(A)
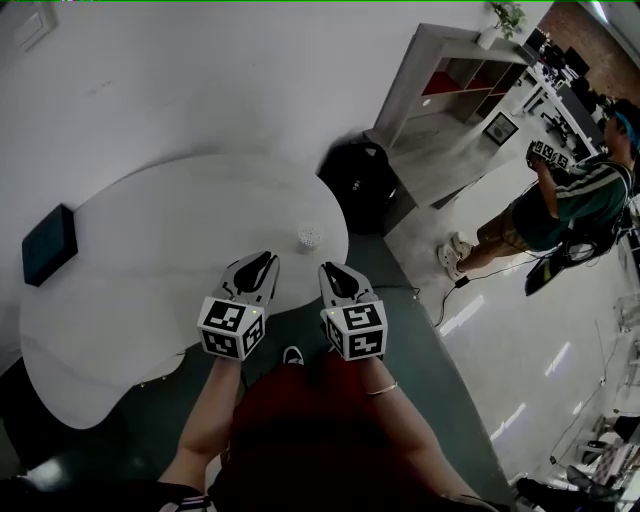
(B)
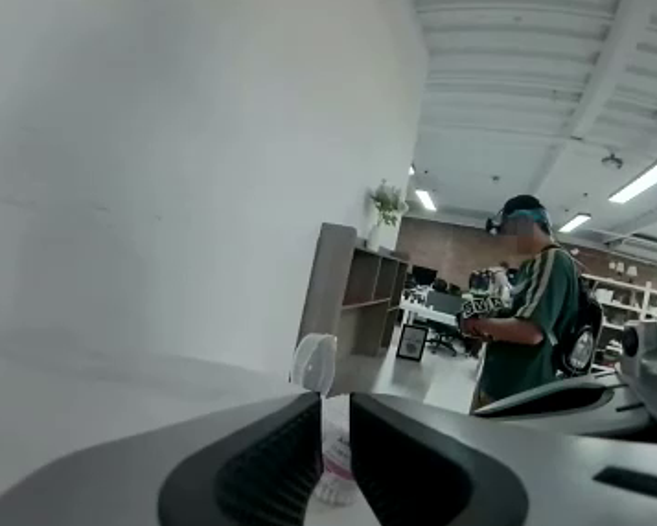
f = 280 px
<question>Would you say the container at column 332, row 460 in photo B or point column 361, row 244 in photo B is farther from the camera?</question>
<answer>point column 361, row 244 in photo B</answer>
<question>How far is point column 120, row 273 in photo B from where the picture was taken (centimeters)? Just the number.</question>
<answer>41.3</answer>
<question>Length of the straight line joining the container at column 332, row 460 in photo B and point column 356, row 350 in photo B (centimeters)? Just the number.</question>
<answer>134.0</answer>
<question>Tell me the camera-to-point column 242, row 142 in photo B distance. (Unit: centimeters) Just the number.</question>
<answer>58.0</answer>
